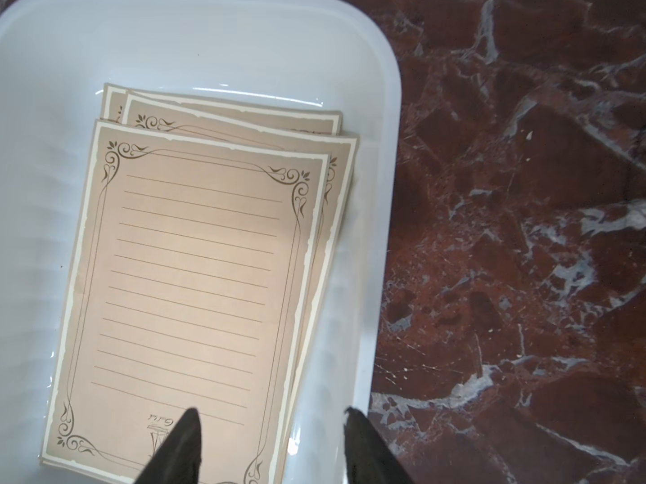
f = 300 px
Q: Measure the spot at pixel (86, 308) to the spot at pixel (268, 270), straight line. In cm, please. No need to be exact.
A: 15
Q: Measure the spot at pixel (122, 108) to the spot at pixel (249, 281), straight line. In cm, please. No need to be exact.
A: 16
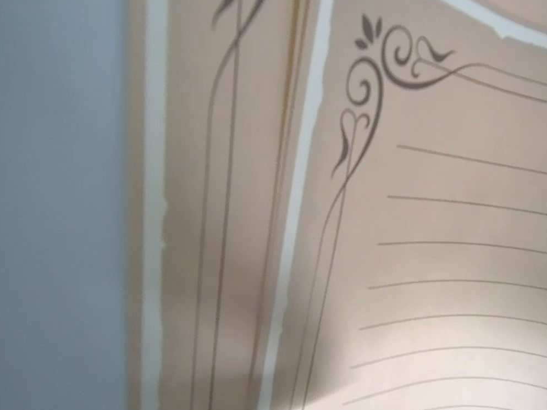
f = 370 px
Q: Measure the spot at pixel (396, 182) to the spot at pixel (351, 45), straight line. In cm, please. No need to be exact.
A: 3
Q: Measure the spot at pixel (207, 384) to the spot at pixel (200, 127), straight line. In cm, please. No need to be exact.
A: 5
